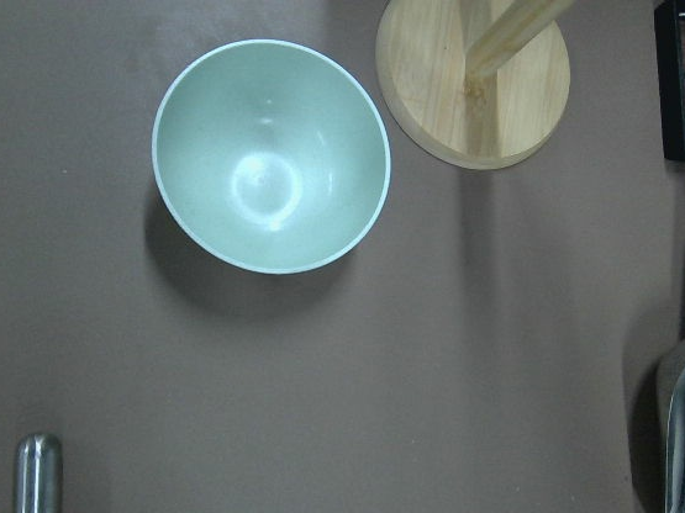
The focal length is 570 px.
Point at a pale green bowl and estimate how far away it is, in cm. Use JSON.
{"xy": [272, 160], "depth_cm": 36.3}
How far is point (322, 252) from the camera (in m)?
0.33
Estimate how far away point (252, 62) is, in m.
0.33
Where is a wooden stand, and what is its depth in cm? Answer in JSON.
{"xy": [474, 70], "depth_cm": 39.5}
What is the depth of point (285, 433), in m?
0.36
